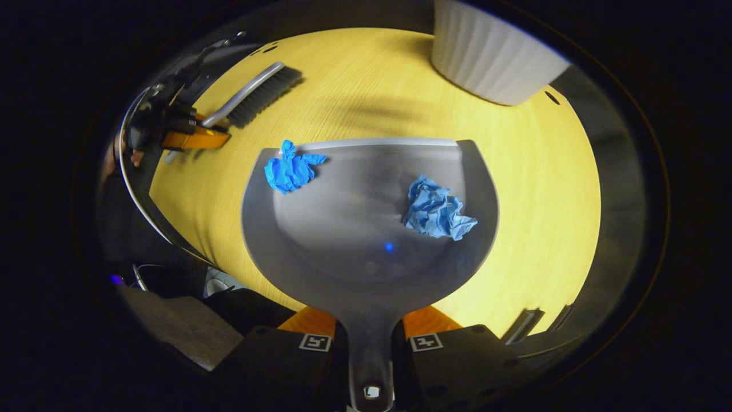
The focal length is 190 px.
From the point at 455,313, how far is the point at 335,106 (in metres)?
0.313

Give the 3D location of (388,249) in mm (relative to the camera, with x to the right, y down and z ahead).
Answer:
(17, 36, 147)

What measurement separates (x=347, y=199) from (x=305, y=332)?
0.119m

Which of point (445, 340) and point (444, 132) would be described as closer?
point (445, 340)

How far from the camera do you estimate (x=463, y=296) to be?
16.1cm

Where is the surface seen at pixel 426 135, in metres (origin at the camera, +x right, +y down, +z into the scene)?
(0.064, -0.091, 0.174)

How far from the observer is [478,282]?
160 mm

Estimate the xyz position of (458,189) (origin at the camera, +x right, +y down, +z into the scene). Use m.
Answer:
(0.082, -0.021, 0.148)

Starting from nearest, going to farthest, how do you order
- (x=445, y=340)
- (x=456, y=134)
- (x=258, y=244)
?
(x=445, y=340) → (x=258, y=244) → (x=456, y=134)

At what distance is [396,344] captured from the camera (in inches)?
2.71

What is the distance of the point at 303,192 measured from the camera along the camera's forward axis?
0.158 metres

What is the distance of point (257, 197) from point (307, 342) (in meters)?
0.129

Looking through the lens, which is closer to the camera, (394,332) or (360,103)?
(394,332)

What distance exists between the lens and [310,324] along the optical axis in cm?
8.3

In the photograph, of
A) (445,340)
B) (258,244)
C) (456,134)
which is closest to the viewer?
(445,340)

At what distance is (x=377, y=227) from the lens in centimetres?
15.1

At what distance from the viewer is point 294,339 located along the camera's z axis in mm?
61

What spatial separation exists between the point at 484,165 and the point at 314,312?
182 millimetres

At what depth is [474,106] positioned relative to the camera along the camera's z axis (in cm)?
17.2

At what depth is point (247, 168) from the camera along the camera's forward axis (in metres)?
0.193

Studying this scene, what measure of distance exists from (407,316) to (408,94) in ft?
0.834

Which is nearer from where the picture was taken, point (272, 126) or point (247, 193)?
point (247, 193)

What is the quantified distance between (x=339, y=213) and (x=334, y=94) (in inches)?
7.07
